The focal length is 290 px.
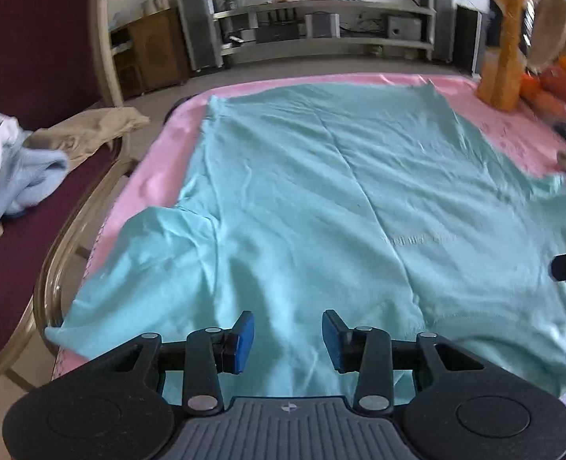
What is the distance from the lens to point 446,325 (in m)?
0.149

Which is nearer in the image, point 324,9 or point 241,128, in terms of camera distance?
point 241,128

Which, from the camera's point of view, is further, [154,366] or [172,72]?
[172,72]

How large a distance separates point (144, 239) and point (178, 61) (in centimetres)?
210.1

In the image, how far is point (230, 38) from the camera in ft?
5.988

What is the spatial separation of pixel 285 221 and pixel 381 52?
2.307 m

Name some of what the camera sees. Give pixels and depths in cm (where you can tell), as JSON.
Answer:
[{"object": "turquoise T-shirt", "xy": [327, 187], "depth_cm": 25.0}, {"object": "beige garment", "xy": [103, 127], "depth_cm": 31.1}, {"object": "maroon chair", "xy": [32, 49]}, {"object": "pink table cover", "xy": [497, 116], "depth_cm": 36.0}]

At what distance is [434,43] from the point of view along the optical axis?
1.709 meters

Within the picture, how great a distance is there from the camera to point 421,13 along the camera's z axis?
1584 millimetres

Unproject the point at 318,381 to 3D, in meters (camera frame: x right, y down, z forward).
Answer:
(0.019, 0.080, 0.139)

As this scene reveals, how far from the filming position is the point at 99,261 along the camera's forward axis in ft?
0.747

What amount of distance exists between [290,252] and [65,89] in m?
0.454

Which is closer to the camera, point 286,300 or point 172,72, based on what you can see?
point 286,300

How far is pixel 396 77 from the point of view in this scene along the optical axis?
0.463 meters

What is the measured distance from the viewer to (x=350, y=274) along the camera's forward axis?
7.25 inches

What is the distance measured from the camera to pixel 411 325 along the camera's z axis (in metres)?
0.153

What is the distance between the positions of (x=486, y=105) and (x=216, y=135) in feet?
1.471

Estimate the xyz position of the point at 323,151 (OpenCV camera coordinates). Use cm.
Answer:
(4.2, -8.1, 29.2)
